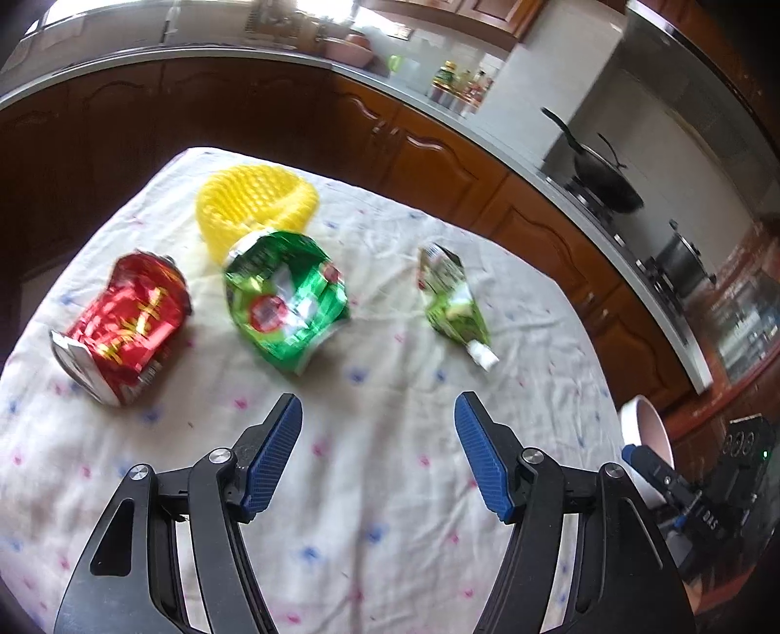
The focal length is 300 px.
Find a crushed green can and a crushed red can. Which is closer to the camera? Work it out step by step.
Crushed green can: at (288, 300), depth ≈ 18.3 cm
Crushed red can: at (125, 329), depth ≈ 12.8 cm
Depths: 12.8 < 18.3
Closer to the camera: crushed red can
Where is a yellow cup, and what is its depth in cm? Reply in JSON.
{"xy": [256, 205], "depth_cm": 22.4}
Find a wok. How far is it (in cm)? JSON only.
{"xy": [605, 181], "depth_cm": 69.0}
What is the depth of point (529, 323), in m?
0.357
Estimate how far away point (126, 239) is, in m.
0.192
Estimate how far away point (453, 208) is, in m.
0.912
